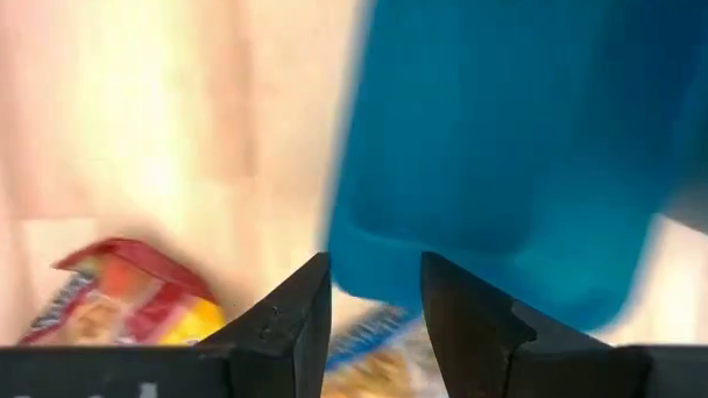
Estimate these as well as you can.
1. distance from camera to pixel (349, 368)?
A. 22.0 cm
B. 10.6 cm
A.
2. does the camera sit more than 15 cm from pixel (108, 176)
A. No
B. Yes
B.
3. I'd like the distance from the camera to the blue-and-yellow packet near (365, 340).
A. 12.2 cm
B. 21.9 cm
B.
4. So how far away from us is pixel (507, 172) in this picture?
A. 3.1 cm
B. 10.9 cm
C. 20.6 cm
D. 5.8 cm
C.
